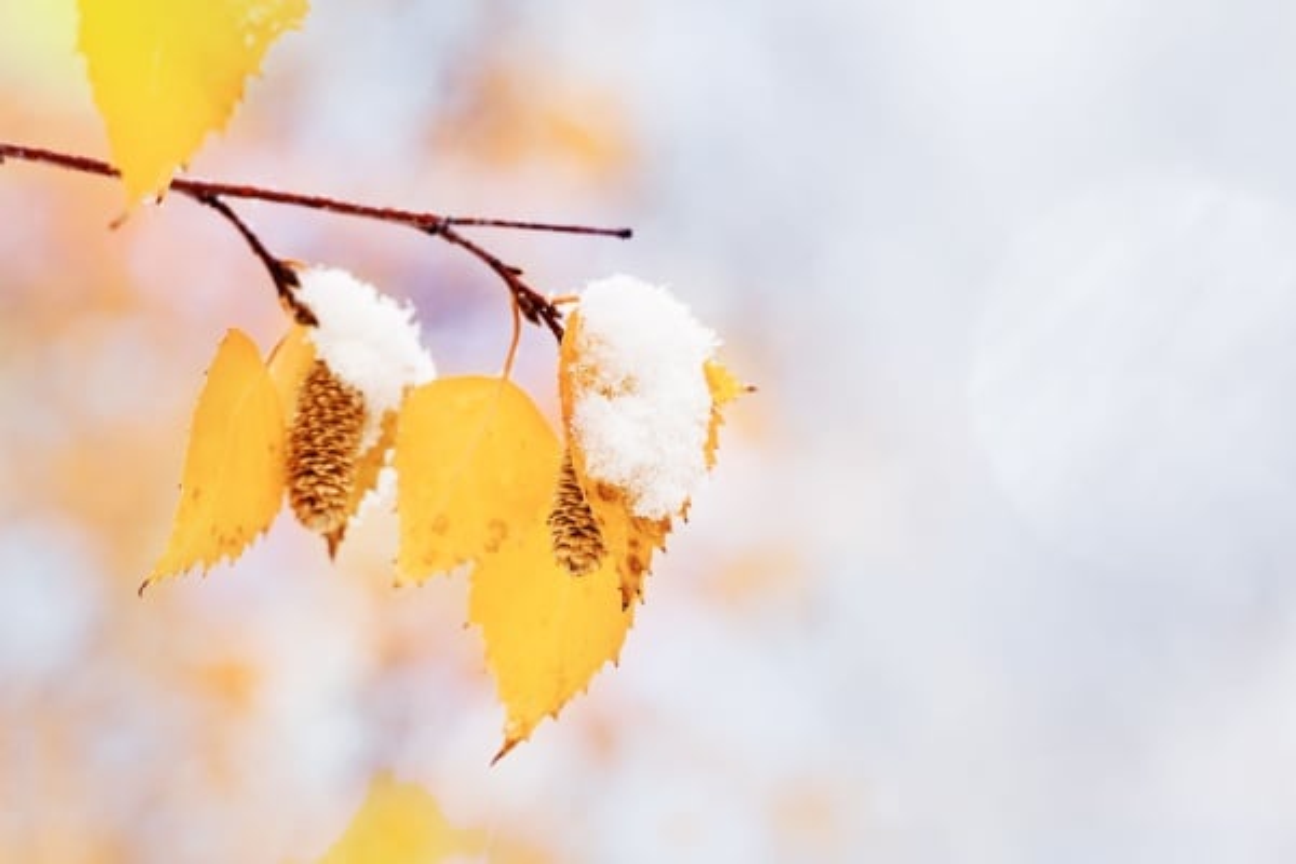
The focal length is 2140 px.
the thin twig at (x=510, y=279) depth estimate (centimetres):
29.8
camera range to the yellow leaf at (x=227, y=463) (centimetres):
29.5
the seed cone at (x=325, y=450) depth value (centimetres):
30.3
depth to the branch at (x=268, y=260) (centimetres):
30.4
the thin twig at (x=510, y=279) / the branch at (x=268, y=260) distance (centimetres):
3.5
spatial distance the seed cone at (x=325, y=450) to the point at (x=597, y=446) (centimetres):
4.3
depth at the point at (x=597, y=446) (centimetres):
28.4
